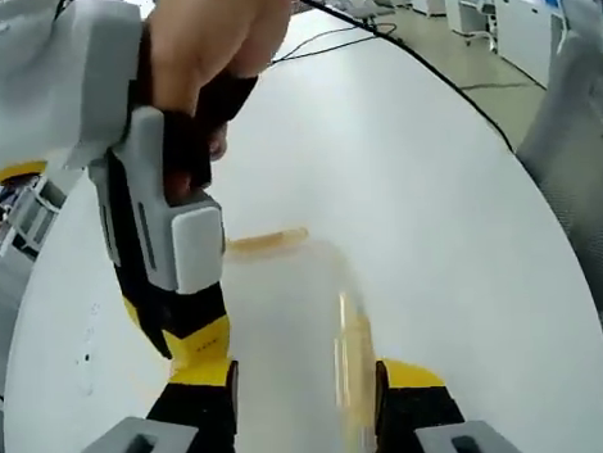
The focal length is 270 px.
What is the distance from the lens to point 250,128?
0.444 meters

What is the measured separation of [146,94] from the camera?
7.2 cm

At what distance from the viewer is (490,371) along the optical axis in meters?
0.136

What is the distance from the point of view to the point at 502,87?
5.464 ft

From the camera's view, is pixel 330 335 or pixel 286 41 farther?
pixel 286 41

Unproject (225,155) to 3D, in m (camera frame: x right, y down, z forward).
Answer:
(-0.123, -0.114, 0.417)

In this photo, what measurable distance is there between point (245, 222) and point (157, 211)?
0.229 metres

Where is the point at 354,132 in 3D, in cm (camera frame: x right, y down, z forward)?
(7.0, -12.5, 34.3)

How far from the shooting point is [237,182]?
0.358 metres

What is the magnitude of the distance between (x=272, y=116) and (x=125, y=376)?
0.452 meters

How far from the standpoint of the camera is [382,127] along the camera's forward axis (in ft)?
1.089

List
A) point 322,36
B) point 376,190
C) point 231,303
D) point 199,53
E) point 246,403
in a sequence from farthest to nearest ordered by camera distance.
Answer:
1. point 322,36
2. point 376,190
3. point 231,303
4. point 246,403
5. point 199,53

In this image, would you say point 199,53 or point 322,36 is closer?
point 199,53

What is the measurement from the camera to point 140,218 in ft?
0.274

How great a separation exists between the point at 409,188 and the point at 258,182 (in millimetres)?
185

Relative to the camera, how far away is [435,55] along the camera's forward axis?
7.509 ft

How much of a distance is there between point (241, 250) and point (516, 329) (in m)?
0.266

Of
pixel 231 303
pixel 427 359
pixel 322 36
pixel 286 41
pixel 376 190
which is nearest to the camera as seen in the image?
pixel 427 359

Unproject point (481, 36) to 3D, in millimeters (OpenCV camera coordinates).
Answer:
(2279, -2481, 2250)

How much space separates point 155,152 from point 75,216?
0.799m

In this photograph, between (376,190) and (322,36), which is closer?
(376,190)

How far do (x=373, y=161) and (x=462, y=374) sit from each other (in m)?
0.236

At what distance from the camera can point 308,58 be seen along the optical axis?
61.3cm
